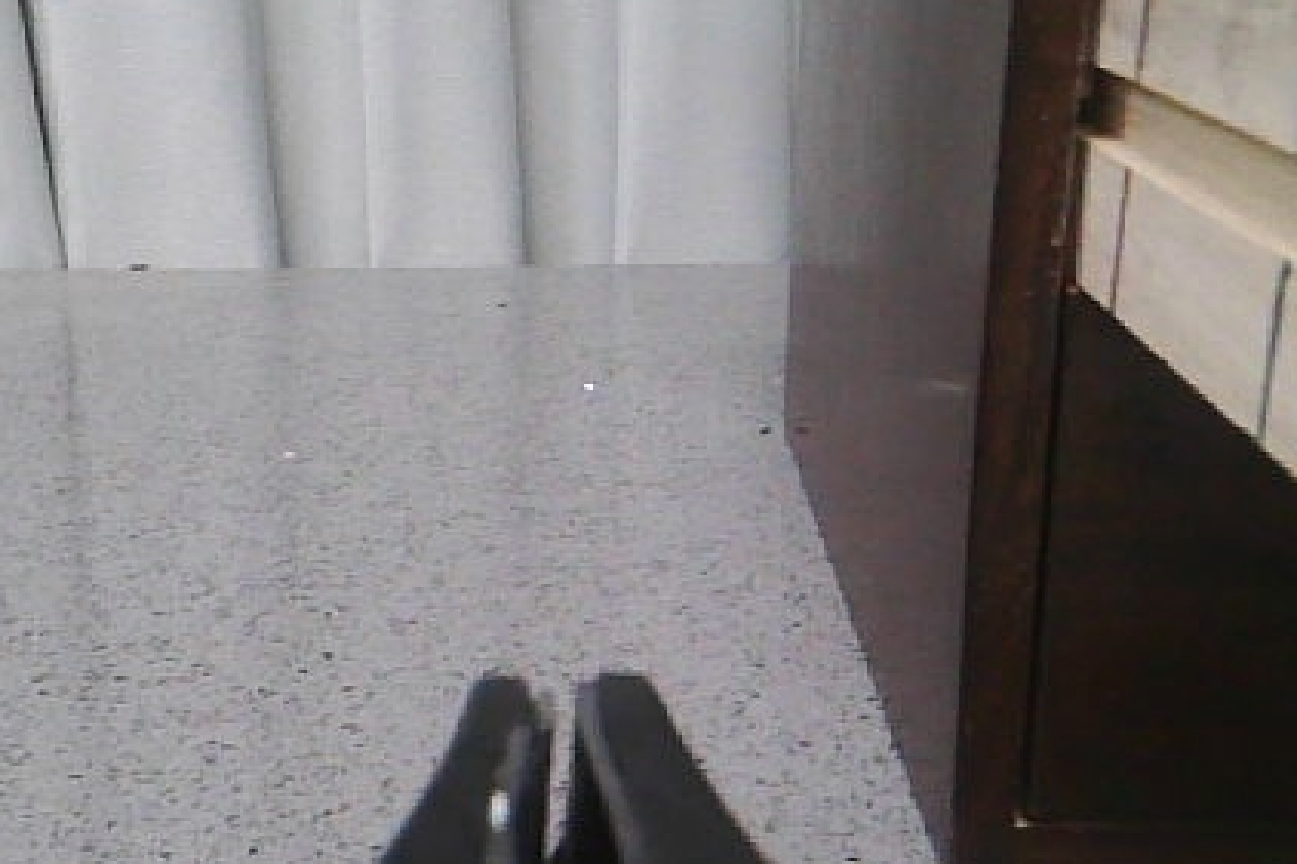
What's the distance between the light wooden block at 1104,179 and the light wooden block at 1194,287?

3.8 cm

